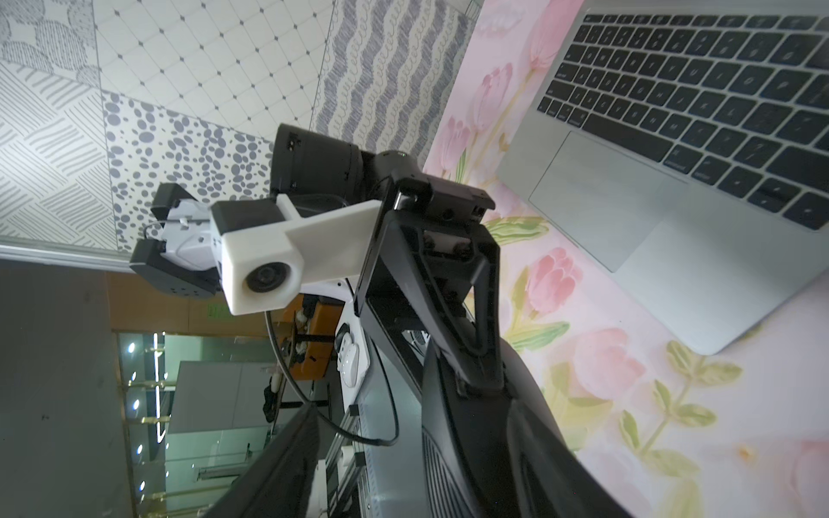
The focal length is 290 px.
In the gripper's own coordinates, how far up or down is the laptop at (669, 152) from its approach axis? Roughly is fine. up 5 centimeters
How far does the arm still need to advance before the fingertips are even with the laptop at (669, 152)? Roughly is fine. 19 centimeters
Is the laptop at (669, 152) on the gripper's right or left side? right
